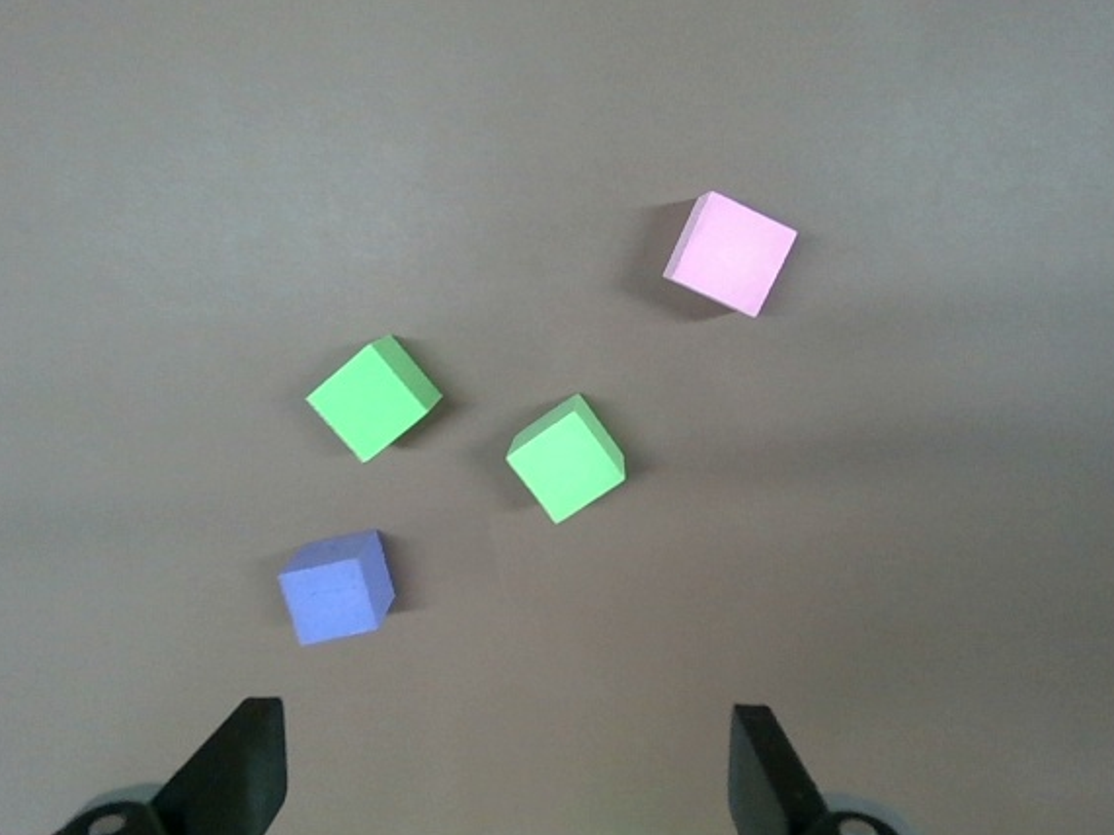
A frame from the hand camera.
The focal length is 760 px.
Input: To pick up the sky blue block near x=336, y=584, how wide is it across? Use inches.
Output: 3in
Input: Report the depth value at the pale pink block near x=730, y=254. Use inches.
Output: 19in
